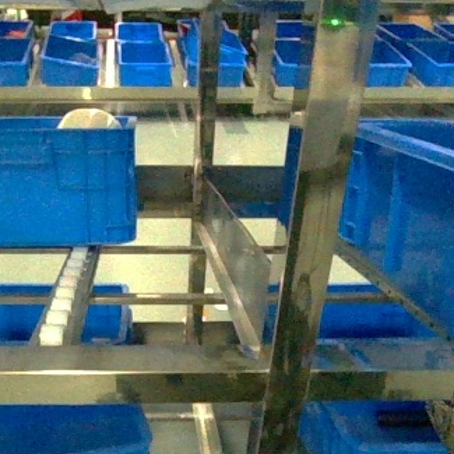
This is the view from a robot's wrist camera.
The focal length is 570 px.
- Is the rack near x=242, y=393 leftward or rightward of the gripper?
- Right.
- the depth at the rack near x=242, y=393? Use metres.
- 0.498 m.
